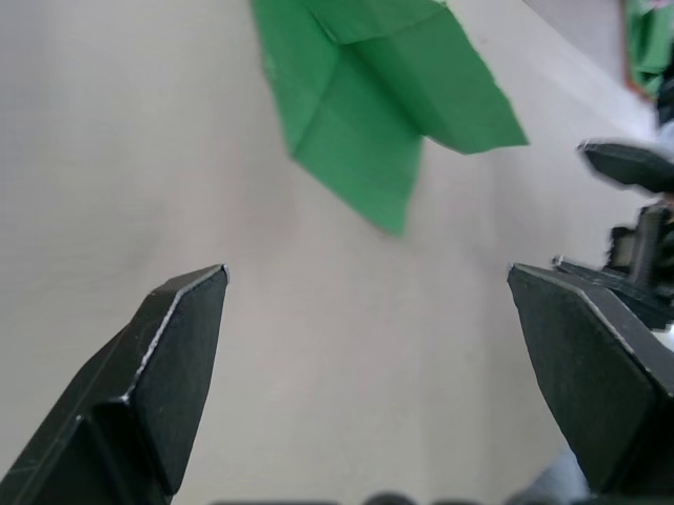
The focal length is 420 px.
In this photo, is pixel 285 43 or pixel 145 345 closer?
pixel 145 345

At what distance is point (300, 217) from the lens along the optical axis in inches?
7.38

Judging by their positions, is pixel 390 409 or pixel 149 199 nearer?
pixel 149 199

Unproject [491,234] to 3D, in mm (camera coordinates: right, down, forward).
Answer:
(107, -12, 288)

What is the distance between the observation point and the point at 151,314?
72mm

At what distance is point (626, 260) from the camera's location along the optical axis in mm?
229

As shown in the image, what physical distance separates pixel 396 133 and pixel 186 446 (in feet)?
0.639

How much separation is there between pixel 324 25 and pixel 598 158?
0.181m

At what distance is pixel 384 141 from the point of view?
0.739 ft

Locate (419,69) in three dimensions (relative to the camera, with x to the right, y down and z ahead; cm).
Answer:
(3.8, -8.4, 19.1)

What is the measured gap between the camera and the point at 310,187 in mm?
192

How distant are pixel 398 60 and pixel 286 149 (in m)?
0.068

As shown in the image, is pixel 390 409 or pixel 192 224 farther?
pixel 390 409

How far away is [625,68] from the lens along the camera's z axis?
0.555 m

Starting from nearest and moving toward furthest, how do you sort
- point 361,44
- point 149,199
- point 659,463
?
point 659,463, point 149,199, point 361,44

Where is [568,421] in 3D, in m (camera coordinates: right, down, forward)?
(0.043, 0.032, 0.077)

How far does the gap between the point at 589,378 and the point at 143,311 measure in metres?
0.078

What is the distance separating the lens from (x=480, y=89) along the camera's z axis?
0.184 metres

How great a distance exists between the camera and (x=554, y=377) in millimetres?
82

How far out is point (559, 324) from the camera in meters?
0.080

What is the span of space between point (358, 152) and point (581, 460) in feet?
0.553

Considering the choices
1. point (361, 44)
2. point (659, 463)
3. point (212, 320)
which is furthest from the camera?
point (361, 44)

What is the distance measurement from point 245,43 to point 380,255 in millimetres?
118
